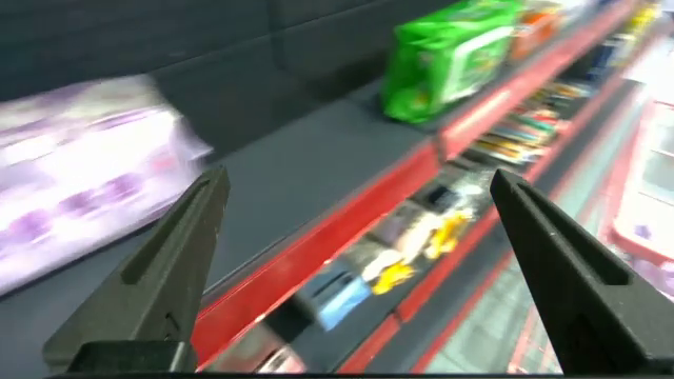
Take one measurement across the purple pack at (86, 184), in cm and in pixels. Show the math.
True size ≈ 13.3 cm
Edges: (42, 94), (114, 239)
Size in the image = √((114 − 42)² + (239 − 94)²) = 162 px
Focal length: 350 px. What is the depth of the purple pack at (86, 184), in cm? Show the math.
Distance from the camera = focal length × true size / size in the image = 350 × 13.3 / 162 = 28.7 cm
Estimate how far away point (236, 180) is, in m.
0.36
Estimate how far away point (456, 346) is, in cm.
115.8
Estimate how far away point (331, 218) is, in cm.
32.6
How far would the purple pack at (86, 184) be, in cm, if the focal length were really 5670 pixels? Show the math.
Distance from the camera = focal length × true size / size in the image = 5670 × 13.3 / 162 = 465.5 cm
